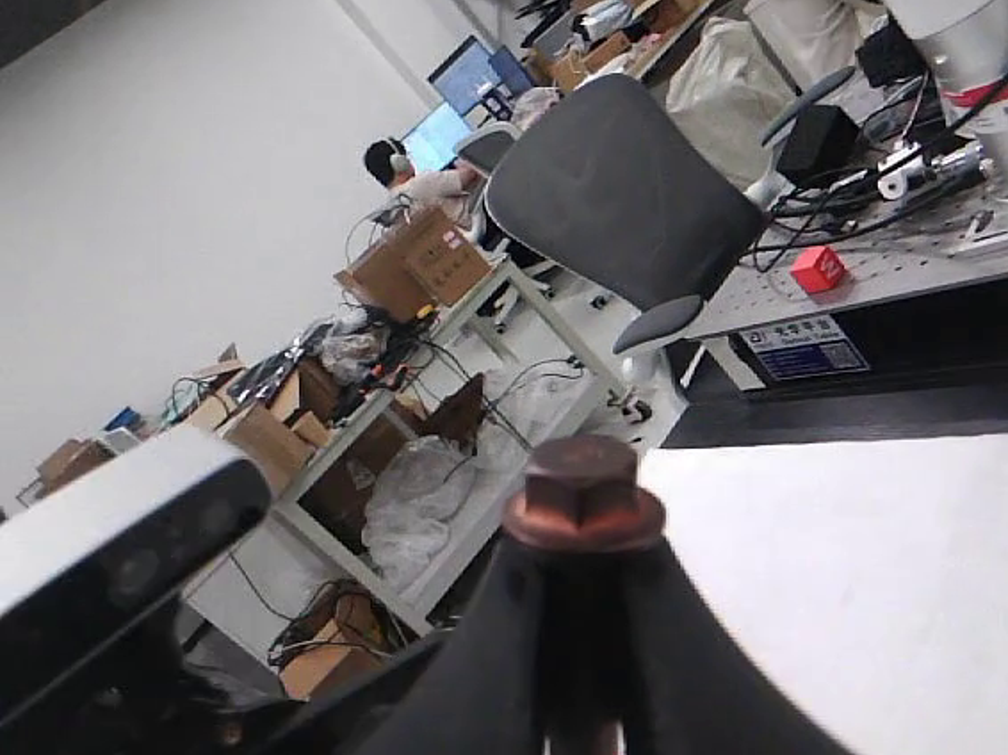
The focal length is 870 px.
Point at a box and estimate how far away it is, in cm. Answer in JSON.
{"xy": [446, 260], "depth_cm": 251.1}
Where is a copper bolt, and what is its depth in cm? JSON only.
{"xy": [583, 504], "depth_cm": 9.9}
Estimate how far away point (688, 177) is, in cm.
189.1
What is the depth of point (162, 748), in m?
0.245
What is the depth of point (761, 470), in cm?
76.6
